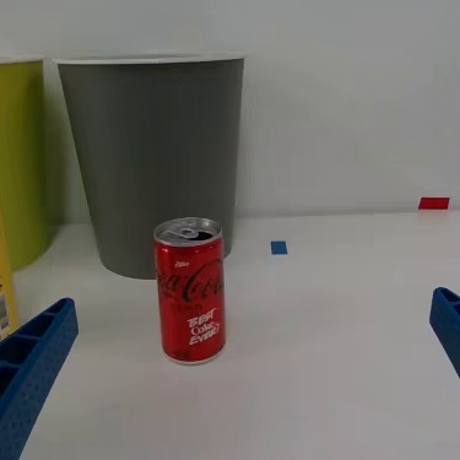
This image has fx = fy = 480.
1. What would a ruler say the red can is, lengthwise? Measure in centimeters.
11.3
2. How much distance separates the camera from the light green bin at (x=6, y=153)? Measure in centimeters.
49.2
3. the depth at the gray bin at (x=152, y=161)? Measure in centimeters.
47.3
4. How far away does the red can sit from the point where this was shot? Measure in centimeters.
35.9
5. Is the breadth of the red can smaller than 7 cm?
yes
